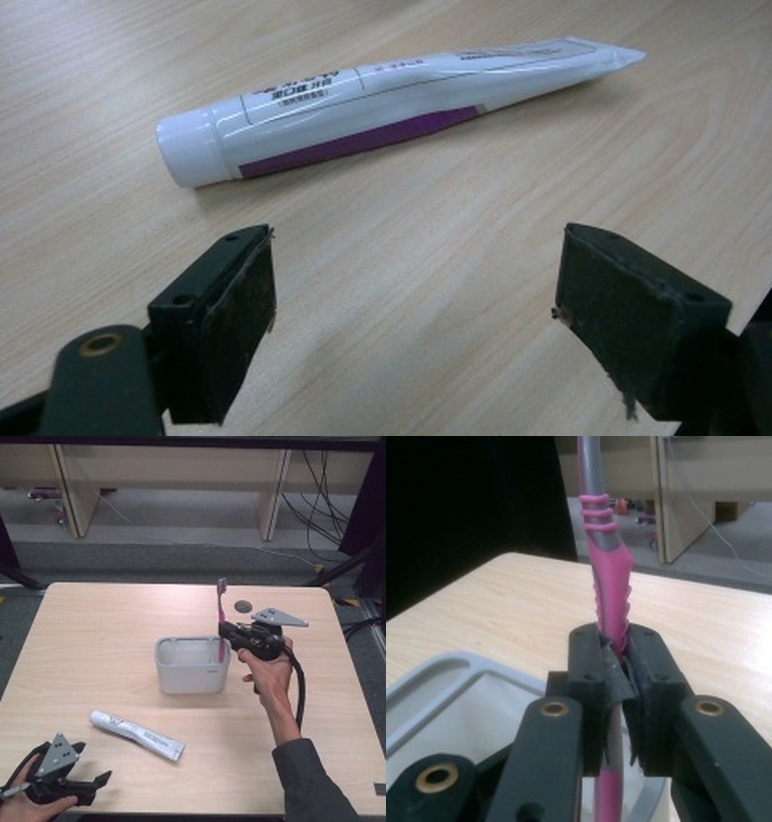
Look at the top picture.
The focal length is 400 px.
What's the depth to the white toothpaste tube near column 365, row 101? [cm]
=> 15.0 centimeters, roughly.
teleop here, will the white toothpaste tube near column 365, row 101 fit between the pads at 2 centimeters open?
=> No
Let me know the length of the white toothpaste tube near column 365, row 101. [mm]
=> It's 190 millimeters long.
